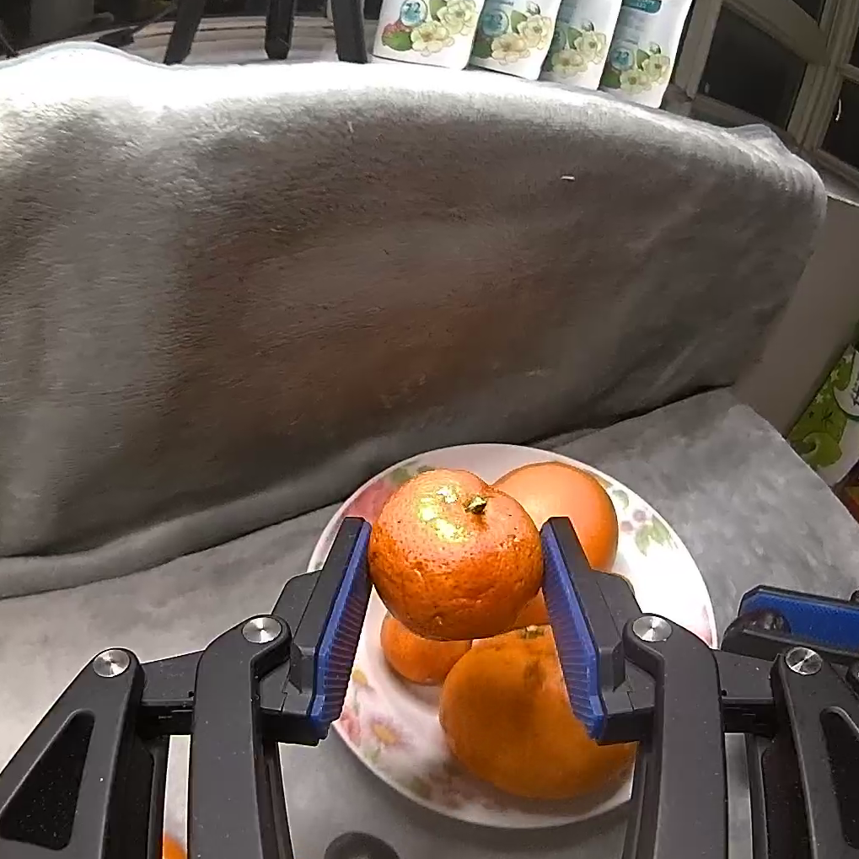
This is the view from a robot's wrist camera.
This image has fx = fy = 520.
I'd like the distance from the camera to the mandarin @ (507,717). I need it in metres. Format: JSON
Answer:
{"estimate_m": 0.130}
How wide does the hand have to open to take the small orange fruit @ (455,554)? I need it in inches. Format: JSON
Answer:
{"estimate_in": 1.4}
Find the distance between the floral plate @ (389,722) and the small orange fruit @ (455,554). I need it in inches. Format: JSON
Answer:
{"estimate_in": 4.3}
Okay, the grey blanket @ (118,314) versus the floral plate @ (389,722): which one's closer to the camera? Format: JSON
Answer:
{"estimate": "grey blanket"}
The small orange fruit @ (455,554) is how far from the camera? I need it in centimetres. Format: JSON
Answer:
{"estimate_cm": 9.7}
